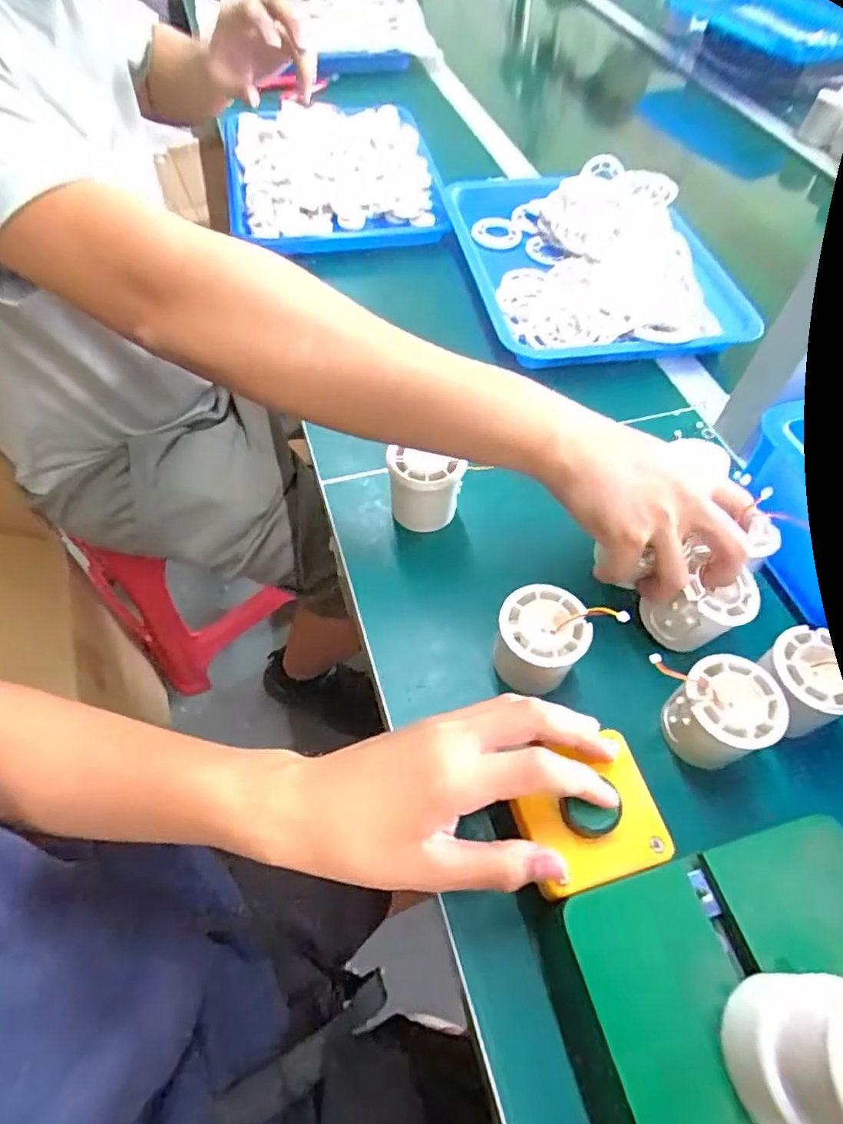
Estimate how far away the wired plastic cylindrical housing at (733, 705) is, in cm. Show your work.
Opposite edges: (660, 712), (789, 711)
Actual size ≈ 7.8 cm
Size in pixels = √((789 - 660)² + (712 - 711)²) = 129 px
Focal length ≈ 610 px
Distance from the camera = focal length × actual size / size in pixels = 610 × 7.8 / 129 = 36.9 cm
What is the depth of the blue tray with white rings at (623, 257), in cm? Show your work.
Opposite edges: (446, 191), (762, 333)
Actual size ≈ 37.8 cm
Size in pixels = √((762 - 446)² + (333 - 191)²) = 346 px
Distance from the camera = focal length × actual size / size in pixels = 610 × 37.8 / 346 = 66.6 cm
